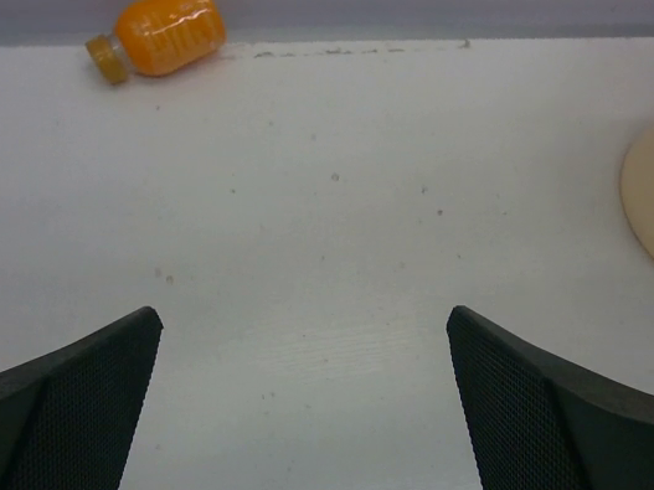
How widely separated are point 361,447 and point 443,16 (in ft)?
1.530

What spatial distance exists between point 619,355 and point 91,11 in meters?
0.603

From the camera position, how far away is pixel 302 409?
38.9cm

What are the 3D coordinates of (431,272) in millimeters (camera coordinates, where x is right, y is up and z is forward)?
(97, -26, 453)

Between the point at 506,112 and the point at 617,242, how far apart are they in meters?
0.181

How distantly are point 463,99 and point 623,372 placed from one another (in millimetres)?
319

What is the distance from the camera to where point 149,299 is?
1.301 feet

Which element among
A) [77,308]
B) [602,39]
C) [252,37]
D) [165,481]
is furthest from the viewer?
[602,39]

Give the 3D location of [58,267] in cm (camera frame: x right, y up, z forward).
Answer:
(-21.9, -1.8, 39.1)

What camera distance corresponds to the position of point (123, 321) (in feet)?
0.435

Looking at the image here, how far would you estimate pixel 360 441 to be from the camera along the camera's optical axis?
0.390 meters

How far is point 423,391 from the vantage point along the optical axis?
41.3cm

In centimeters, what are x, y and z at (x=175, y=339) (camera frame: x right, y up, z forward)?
(-12.3, -7.7, 39.0)

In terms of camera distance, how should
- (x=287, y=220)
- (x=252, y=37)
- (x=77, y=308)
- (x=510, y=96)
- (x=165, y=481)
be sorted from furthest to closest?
(x=510, y=96) → (x=252, y=37) → (x=287, y=220) → (x=77, y=308) → (x=165, y=481)

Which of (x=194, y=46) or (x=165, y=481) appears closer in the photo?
(x=165, y=481)

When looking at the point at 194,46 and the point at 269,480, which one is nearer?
the point at 269,480

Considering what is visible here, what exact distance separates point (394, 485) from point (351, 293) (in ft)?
0.530

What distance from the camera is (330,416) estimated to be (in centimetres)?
39.2

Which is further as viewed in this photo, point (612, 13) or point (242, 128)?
point (612, 13)

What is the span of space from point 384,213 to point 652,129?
297 millimetres

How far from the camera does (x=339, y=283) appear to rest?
432mm

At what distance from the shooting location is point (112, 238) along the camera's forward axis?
0.408m

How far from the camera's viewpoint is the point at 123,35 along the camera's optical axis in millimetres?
422
